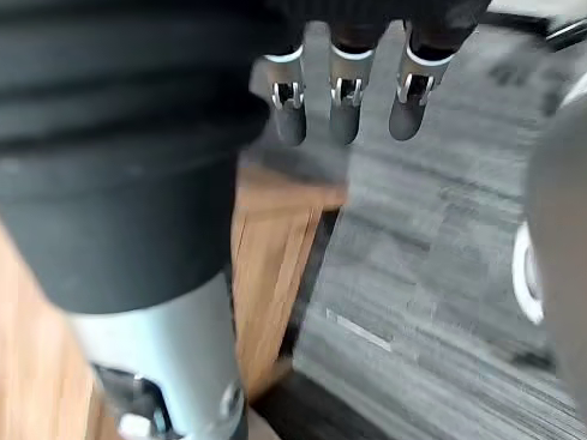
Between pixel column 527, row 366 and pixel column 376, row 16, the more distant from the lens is pixel column 527, row 366.
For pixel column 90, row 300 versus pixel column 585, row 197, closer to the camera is pixel column 90, row 300.
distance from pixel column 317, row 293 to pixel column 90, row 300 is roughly 67.0cm
